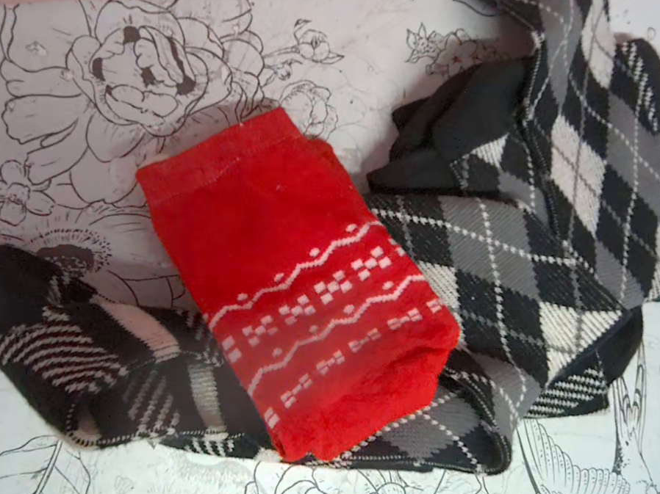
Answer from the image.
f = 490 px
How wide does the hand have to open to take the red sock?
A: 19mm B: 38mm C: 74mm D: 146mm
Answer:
C
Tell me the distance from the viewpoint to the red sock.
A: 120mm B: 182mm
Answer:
B
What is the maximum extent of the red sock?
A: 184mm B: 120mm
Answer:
B
